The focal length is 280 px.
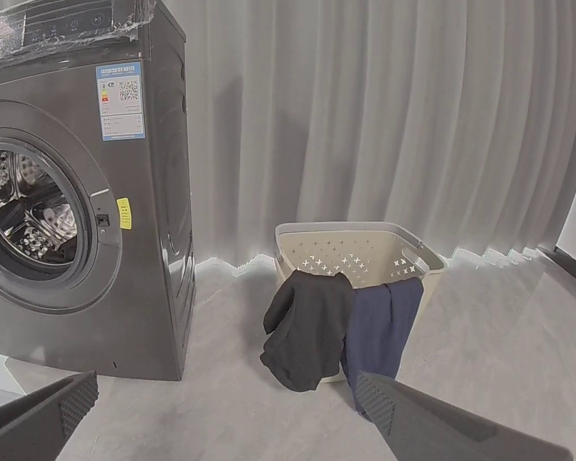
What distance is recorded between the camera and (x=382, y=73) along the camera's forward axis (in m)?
0.896

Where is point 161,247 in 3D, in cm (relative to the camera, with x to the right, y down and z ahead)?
(-21.2, 3.0, 43.6)

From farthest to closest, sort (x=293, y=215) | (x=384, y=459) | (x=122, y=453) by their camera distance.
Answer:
(x=293, y=215) → (x=384, y=459) → (x=122, y=453)

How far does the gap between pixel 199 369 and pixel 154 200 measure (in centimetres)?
50.8

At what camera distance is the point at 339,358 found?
565 millimetres

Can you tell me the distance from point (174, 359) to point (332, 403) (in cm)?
40.7

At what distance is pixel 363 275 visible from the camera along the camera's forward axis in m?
0.858

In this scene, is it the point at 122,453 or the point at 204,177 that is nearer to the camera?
the point at 122,453

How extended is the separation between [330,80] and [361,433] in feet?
3.361

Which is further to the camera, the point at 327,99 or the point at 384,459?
the point at 327,99

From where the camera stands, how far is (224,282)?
1038 millimetres

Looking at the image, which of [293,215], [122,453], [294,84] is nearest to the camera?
[122,453]

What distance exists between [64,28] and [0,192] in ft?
2.016

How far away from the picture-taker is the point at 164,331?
0.519 m

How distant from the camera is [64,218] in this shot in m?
0.642

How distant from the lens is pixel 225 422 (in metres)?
0.554

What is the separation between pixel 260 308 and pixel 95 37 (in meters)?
0.871

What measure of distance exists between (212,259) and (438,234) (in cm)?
106.3

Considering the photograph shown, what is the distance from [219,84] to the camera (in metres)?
0.842

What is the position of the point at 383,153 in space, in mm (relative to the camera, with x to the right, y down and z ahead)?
(370, -289, 1050)

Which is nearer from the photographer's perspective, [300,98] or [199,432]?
[199,432]

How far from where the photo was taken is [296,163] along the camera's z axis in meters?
0.988

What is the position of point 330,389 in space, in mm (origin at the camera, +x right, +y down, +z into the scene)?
(126, 413, 680)
